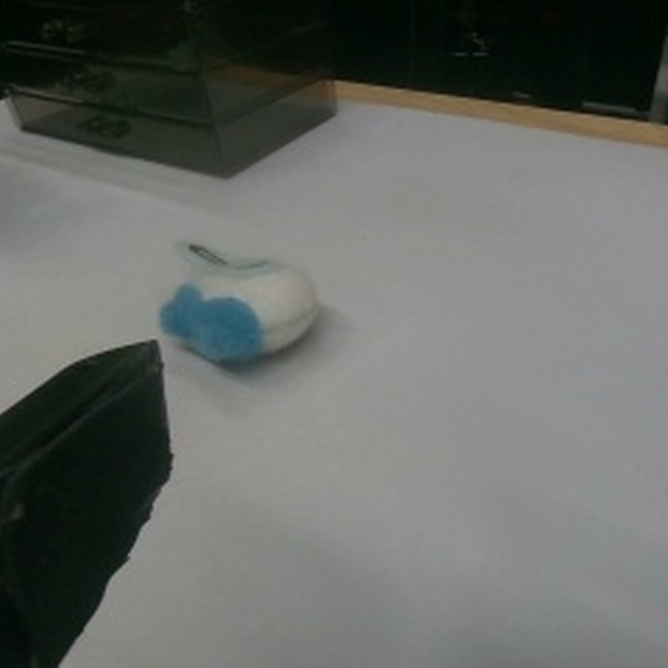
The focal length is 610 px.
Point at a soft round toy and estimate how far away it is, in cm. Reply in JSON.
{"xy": [240, 310], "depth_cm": 23.8}
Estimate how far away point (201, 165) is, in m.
0.41
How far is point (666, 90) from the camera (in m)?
1.41
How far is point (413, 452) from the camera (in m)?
0.22
